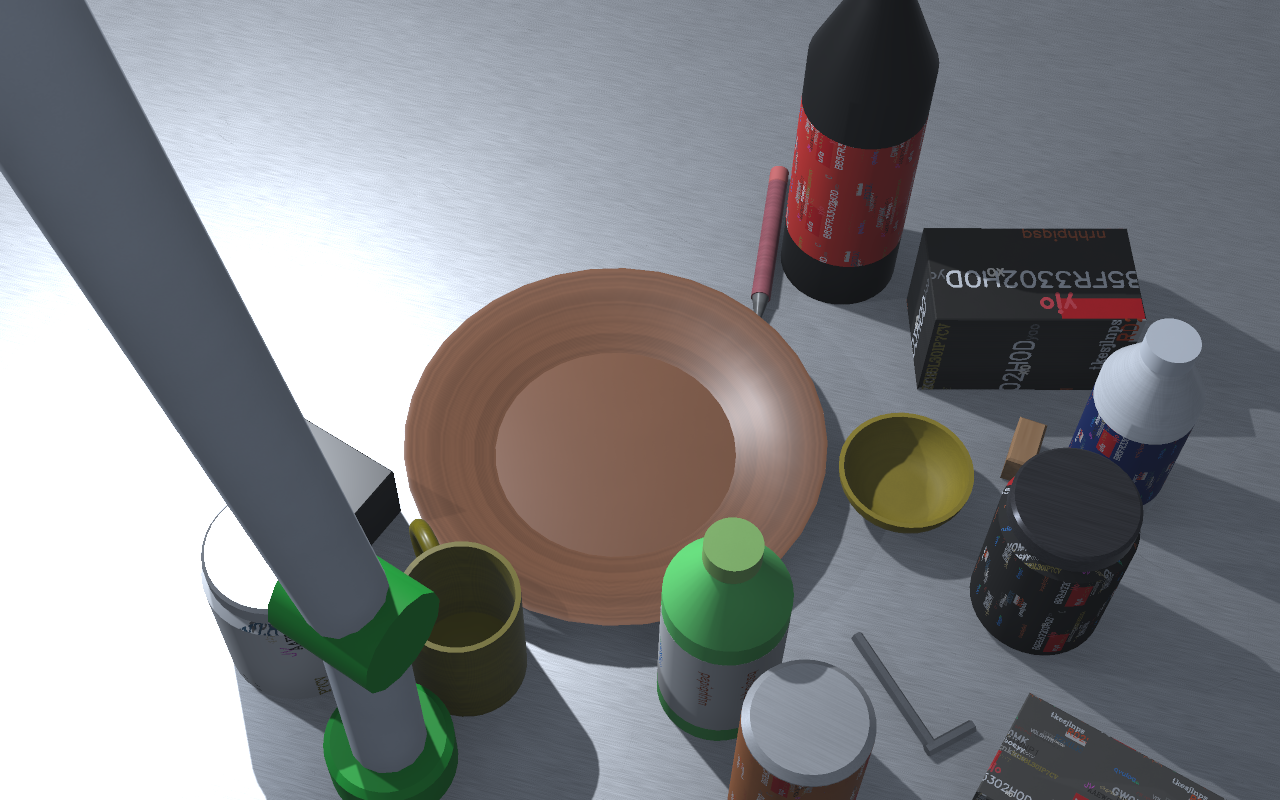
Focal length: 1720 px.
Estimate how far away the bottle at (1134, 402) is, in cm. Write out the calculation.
Physical size ~ 5.8 cm
Opposite edges: (1095, 383), (1190, 431)
Size in the image = sqrt((1190 - 1095)**2 + (431 - 383)**2) = 106 px
Depth = focal length * physical size / size in the image = 1720 * 5.8 / 106 = 94.1 cm
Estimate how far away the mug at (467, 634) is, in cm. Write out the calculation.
Physical size ~ 10.0 cm
Opposite edges: (459, 541), (474, 715)
Size in the image = sqrt((474 - 459)**2 + (715 - 541)**2) = 175 px
Depth = focal length * physical size / size in the image = 1720 * 10.0 / 175 = 98.3 cm
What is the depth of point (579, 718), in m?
0.961
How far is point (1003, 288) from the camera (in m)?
1.039
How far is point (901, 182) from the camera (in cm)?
103.8
